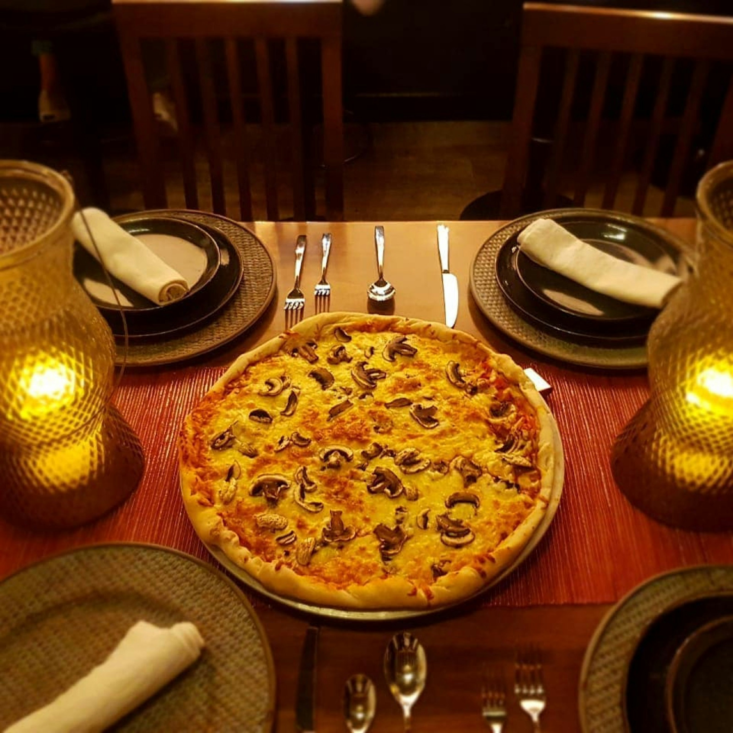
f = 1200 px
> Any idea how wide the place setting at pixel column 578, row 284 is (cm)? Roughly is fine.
29 cm.
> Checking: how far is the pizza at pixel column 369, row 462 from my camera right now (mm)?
1495 mm.
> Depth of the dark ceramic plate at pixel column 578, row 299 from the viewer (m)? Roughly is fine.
1.68 m.
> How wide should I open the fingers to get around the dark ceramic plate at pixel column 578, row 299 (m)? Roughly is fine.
0.26 m.
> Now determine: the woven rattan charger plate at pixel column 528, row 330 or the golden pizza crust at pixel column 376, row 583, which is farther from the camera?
The woven rattan charger plate.
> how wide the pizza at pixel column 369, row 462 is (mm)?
461 mm.
